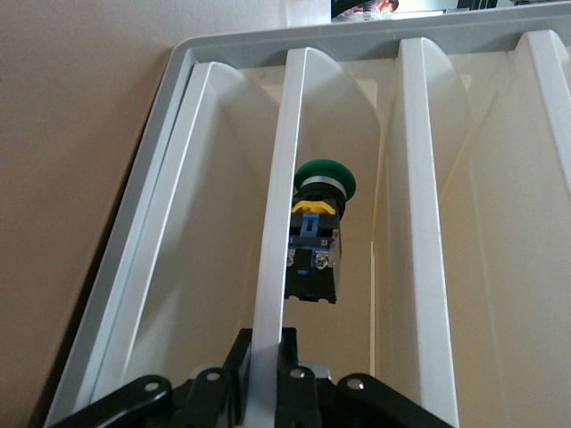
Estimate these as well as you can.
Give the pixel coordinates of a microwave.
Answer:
I can't answer that: there isn't a microwave in the photo.
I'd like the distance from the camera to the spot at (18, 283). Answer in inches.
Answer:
roughly 5.1 inches
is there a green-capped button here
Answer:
yes
